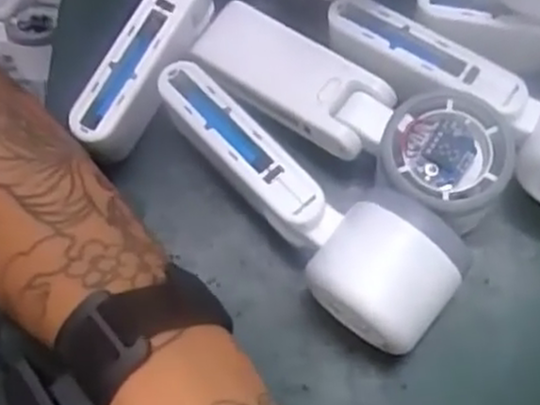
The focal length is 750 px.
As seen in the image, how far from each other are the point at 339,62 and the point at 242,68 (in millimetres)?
49

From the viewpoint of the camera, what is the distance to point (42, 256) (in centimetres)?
29.7

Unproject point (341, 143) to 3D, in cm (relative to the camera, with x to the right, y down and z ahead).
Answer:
(3.4, -2.8, 35.8)

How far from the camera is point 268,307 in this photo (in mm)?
366

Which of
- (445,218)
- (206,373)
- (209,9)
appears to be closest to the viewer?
(206,373)

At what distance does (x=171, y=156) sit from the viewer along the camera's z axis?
1.264 feet

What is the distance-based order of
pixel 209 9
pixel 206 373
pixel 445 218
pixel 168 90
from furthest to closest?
pixel 209 9
pixel 168 90
pixel 445 218
pixel 206 373

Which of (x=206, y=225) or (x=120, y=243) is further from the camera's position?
(x=206, y=225)

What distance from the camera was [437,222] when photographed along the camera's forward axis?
0.33 m

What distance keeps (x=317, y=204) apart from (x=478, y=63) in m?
0.10

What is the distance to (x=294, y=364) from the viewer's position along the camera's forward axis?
0.36 meters

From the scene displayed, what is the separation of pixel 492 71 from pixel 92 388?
0.22m

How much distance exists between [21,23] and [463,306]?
1.640 feet

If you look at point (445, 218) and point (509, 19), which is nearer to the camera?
point (445, 218)

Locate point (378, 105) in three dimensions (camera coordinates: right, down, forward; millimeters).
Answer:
(51, -46, 357)

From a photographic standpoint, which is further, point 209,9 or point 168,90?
point 209,9

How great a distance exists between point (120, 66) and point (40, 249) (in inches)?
4.20

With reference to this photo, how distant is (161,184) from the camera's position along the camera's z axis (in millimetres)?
383

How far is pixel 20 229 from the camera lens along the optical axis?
303mm

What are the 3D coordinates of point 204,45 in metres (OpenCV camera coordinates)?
(-0.033, -0.080, 0.387)

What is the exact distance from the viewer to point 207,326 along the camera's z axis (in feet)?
0.97

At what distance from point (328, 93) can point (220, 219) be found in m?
0.08

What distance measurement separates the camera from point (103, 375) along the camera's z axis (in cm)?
27.2
